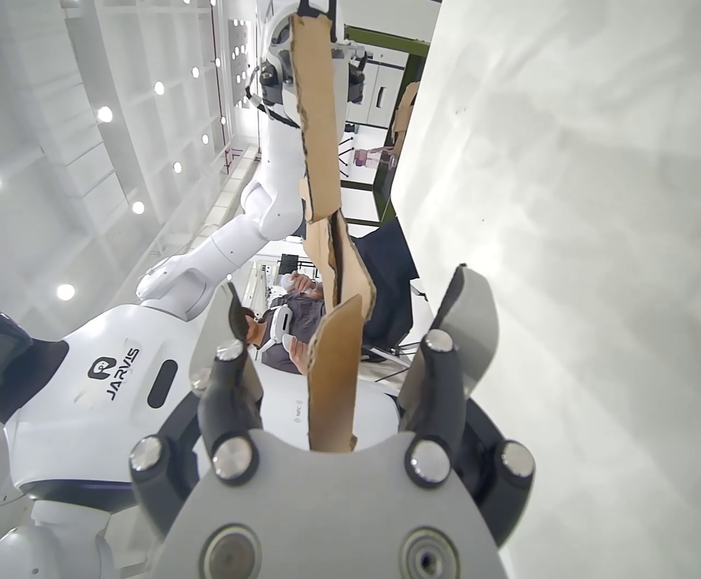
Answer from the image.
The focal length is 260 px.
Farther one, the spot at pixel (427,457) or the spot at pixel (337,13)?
the spot at pixel (337,13)
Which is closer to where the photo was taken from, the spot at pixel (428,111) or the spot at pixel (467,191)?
the spot at pixel (467,191)
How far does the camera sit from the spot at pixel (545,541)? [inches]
7.4 in
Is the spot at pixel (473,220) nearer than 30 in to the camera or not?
yep
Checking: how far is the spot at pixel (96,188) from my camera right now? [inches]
154.6 in
